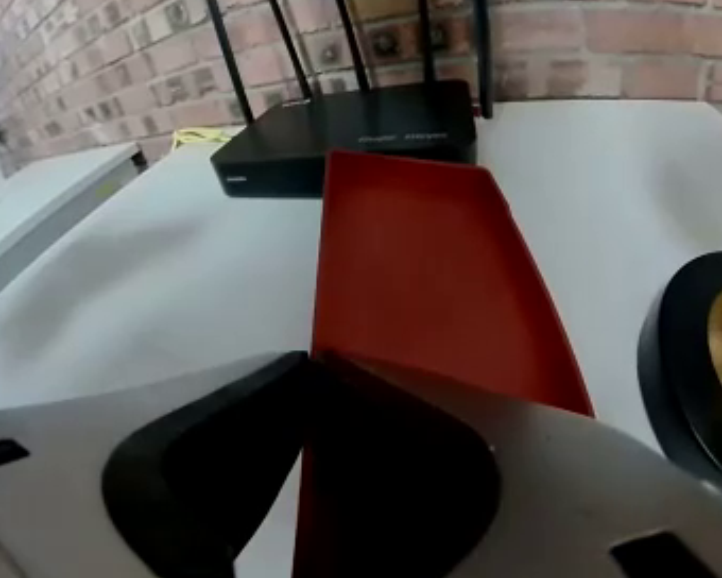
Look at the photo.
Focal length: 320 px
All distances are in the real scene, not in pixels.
Between the point at (308,75) and the point at (73,262), the distance is 42.0 centimetres.
The distance between the lens and the point at (73,262) is 29.6 centimetres.
The camera sees the point at (181,224) at a depth of 31.0 centimetres.
Between the point at (317,202) and the point at (179,149), the object deeper in the scene is the point at (179,149).
The front-to-back separation from the point at (35,332) back to the point at (308,75) is 17.8 centimetres.
The distance from the camera to the point at (37,319) is 23.9 centimetres.
